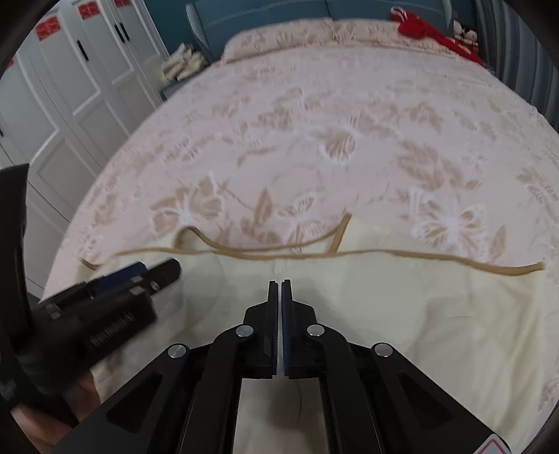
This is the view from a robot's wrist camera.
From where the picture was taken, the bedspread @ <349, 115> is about 12.7 in away.
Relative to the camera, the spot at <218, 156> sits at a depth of 13.4 in.
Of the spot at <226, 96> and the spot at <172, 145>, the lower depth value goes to the spot at <172, 145>.
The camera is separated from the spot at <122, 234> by 11.8 in.
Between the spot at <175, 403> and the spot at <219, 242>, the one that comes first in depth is the spot at <175, 403>.
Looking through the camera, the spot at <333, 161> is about 10.4 in away.
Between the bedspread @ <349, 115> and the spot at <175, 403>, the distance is 16.1 in.
